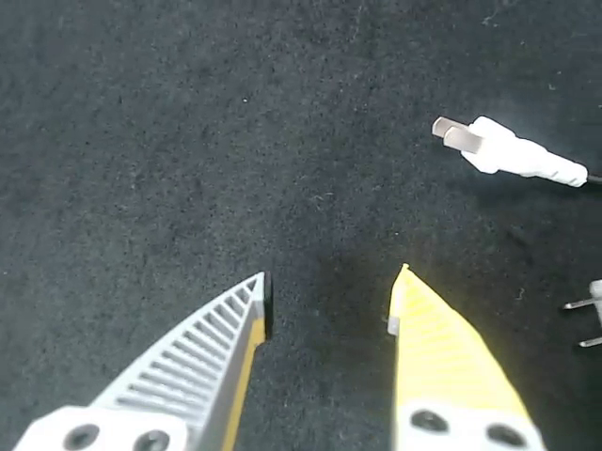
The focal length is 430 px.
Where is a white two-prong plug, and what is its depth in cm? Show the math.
Location: (508, 151)
Endpoints: (436, 120), (566, 185)
Span in pixels = sqrt((566 - 436)^2 + (185 - 120)^2) = 145 px
Real span: about 5.2 cm
Depth = focal length * real span / span in pixels = 430 * 5.2 / 145 = 15.4 cm
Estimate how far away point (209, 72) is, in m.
0.161
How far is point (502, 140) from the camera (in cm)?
14.4
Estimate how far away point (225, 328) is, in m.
0.102
